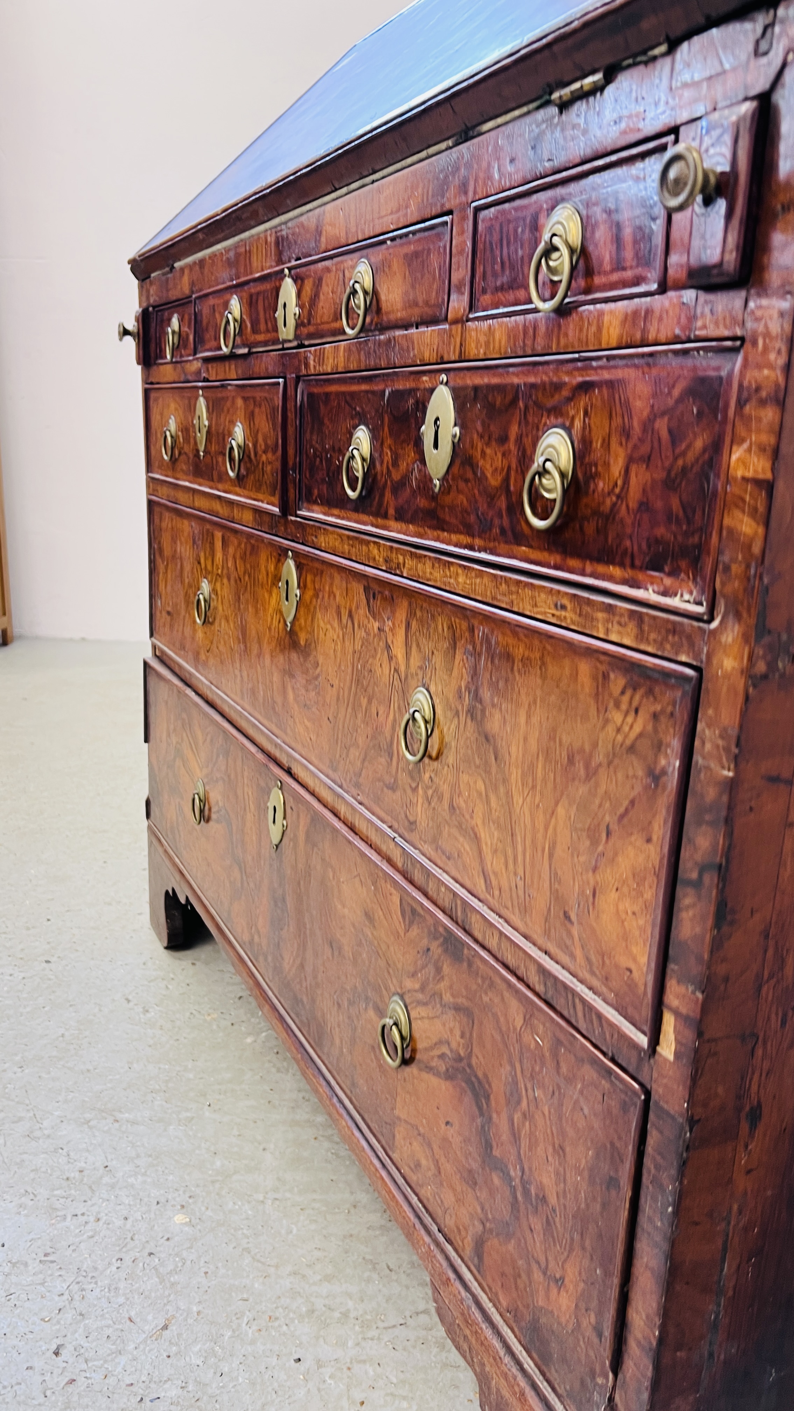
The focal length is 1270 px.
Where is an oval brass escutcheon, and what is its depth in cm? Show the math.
Position in the image: (440, 432)
Edges: (435, 490), (444, 374)
Apparent size = √((444 − 435)² + (490 − 374)²) = 116 px
Real size ≈ 7.5 cm
Distance from the camera = focal length × real size ÷ apparent size = 1270 × 7.5 ÷ 116 = 82.1 cm
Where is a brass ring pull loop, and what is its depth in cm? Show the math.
Position in the image: (557, 255)
Edges: (543, 312), (570, 203)
Apparent size = √((570 − 543)² + (312 − 203)²) = 112 px
Real size ≈ 6.1 cm
Distance from the camera = focal length × real size ÷ apparent size = 1270 × 6.1 ÷ 112 = 69.2 cm
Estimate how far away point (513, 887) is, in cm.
80.0
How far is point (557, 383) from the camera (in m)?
0.716
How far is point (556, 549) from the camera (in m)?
0.729
